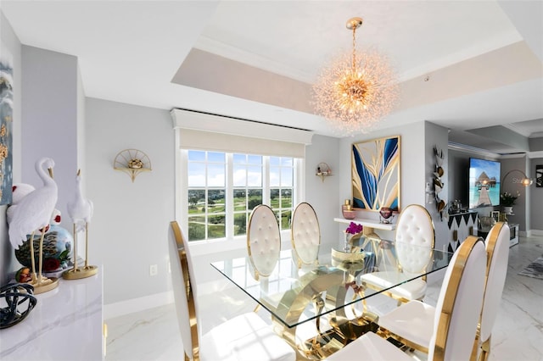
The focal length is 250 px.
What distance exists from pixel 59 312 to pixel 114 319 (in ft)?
6.51

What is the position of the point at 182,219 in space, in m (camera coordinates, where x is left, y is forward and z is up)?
(1.10, 3.06, -0.49)

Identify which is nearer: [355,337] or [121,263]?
[355,337]

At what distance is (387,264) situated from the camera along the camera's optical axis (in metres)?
2.24

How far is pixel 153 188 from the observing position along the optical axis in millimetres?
2896

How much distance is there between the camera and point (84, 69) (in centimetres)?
194

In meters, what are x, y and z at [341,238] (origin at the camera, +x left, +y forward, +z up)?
(-1.24, 4.40, -1.03)

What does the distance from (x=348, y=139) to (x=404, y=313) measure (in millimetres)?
3182

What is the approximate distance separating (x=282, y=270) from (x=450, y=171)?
18.9ft

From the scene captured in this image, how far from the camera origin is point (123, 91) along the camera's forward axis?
94.9 inches

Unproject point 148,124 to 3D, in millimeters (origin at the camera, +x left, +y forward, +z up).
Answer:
(1426, 2863, 652)

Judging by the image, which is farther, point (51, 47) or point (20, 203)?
point (51, 47)

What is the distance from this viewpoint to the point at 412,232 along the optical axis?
2.74 metres

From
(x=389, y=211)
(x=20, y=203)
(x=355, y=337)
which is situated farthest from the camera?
(x=389, y=211)

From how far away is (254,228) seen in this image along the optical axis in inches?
106

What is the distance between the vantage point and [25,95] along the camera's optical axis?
157 cm

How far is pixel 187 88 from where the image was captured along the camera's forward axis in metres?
2.31

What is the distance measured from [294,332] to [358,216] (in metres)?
2.61

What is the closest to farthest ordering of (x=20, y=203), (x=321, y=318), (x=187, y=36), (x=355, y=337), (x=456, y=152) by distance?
(x=20, y=203) → (x=187, y=36) → (x=355, y=337) → (x=321, y=318) → (x=456, y=152)

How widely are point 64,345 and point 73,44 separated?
174 centimetres

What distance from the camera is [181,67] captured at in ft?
7.26

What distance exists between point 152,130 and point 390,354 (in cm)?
297

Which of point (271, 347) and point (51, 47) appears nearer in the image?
point (271, 347)
